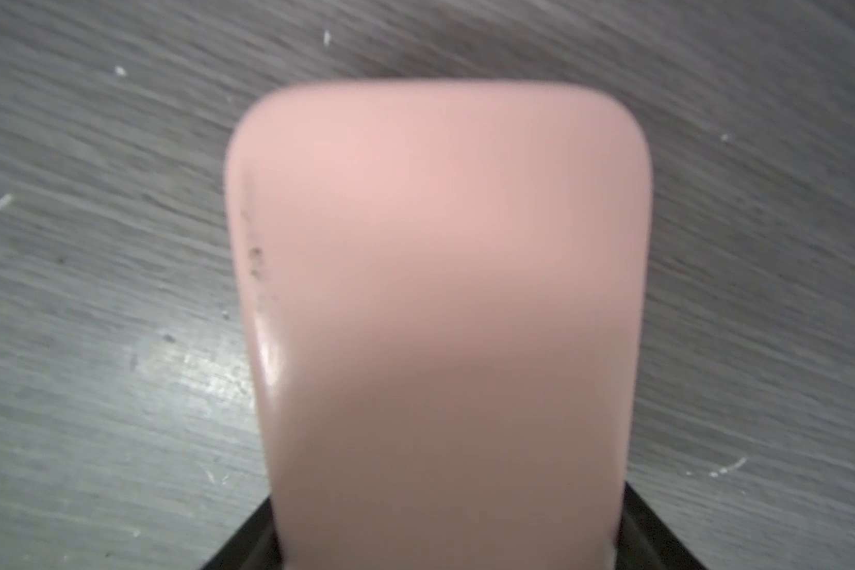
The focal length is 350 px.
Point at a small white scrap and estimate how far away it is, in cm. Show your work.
Pixel: (732, 468)
Edges: (710, 476), (747, 459)
Size in the image = √((747 - 710)² + (476 - 459)²) = 41 px
Physical size ≈ 1.2 cm
Depth = focal length · physical size / size in the image = 350 · 1.2 / 41 = 10.2 cm
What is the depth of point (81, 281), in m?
0.081
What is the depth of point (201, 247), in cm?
8.0
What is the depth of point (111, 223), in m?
0.078
